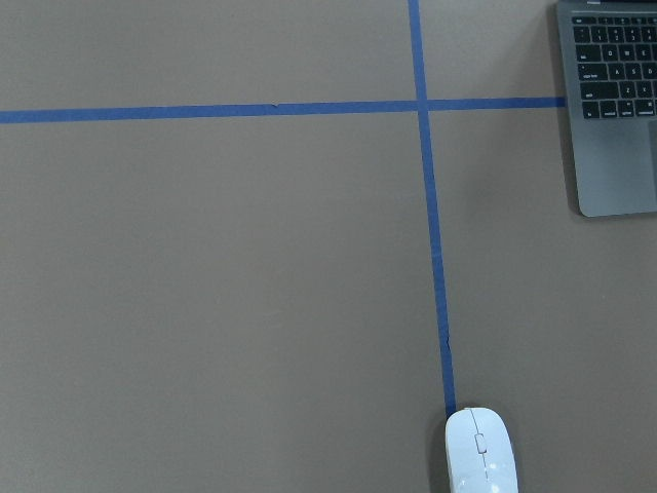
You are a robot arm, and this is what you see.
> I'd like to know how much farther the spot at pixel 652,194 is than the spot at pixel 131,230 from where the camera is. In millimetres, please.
77 mm
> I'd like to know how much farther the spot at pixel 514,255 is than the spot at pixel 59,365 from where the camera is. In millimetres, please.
69 mm
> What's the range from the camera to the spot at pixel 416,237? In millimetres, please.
429 mm
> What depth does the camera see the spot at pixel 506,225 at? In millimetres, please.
444 mm
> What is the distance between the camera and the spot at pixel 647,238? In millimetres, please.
468 mm
